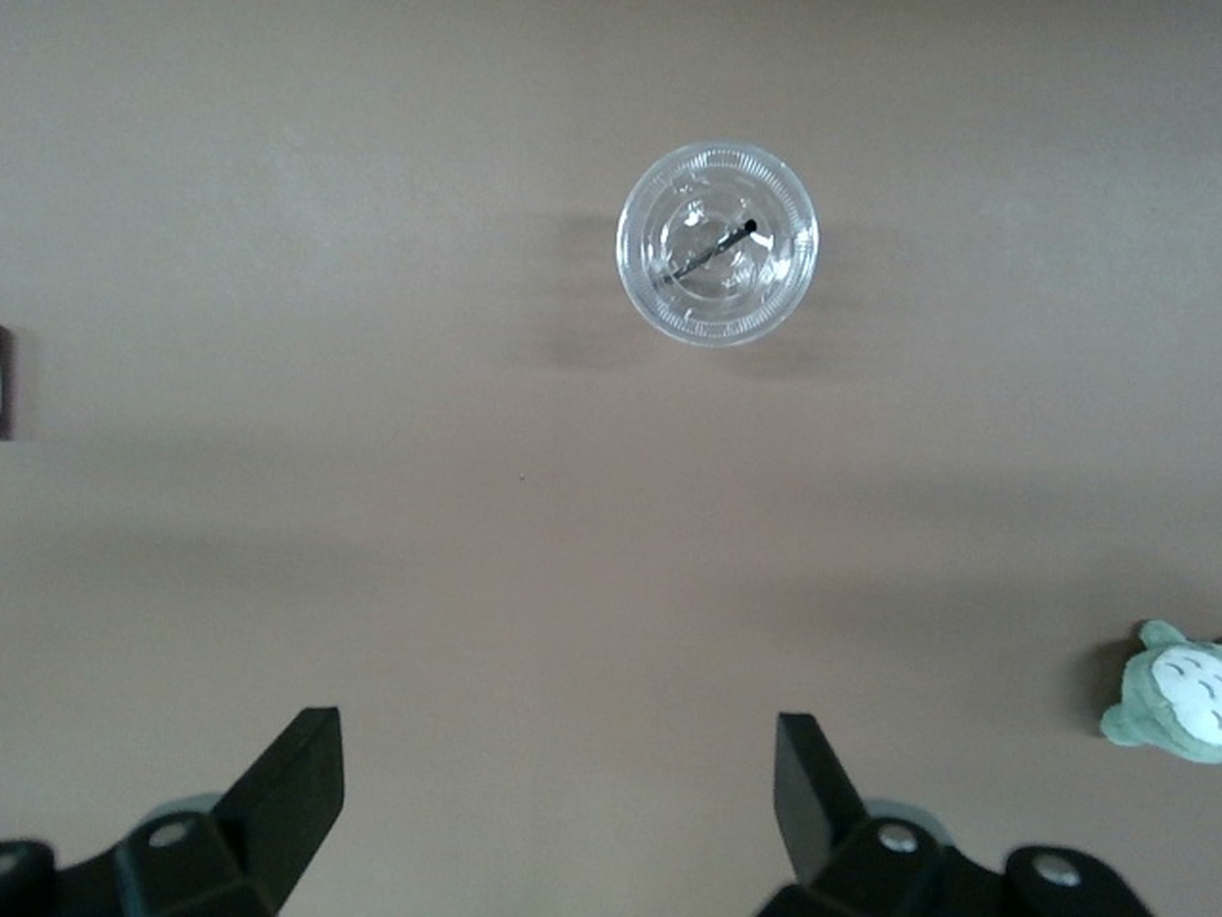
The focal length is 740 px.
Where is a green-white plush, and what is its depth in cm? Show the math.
Location: (1175, 690)
Edge pixels: (1159, 748), (1184, 637)
Span in pixels = sqrt((1184 - 1159)^2 + (748 - 637)^2) = 114 px
True span ≈ 7.8 cm
Depth = focal length * true span / span in pixels = 740 * 7.8 / 114 = 50.6 cm
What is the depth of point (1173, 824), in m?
0.556
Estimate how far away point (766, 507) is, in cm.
52.9
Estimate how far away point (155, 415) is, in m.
0.548
